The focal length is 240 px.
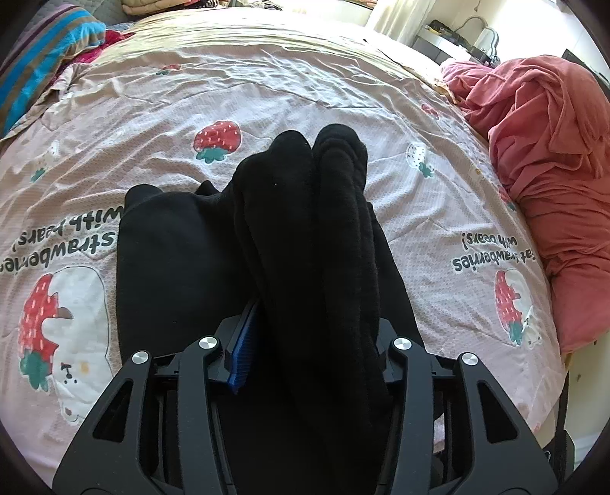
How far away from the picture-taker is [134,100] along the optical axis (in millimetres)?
243

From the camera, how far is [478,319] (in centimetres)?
21.3

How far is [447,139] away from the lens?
1.181ft

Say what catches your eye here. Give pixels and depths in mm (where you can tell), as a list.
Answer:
- pink strawberry-print quilted bedspread [305,91]: 331 mm
- thick bunched black fleece garment [305,228]: 102 mm
- crumpled coral-red blanket [541,160]

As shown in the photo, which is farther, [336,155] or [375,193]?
[375,193]

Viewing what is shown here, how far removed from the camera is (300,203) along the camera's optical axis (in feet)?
0.34

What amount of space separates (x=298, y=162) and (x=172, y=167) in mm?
175

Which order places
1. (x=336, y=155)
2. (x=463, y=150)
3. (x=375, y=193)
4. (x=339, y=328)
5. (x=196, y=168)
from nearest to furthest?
(x=339, y=328) → (x=336, y=155) → (x=196, y=168) → (x=375, y=193) → (x=463, y=150)

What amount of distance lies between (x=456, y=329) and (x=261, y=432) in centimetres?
21.4

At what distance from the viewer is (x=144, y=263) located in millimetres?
127

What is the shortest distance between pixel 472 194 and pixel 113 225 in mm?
503

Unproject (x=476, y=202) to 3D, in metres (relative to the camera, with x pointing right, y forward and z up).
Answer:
(0.290, 0.316, 0.069)

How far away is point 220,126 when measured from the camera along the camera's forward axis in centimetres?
25.6

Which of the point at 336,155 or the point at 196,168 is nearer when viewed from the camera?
the point at 336,155

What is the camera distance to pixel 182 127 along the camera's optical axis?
240 millimetres

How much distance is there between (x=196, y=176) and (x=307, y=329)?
0.638 feet

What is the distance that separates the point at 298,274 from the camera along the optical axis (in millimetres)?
99

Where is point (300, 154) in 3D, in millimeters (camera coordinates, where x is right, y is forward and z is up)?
(-2, 115, 46)
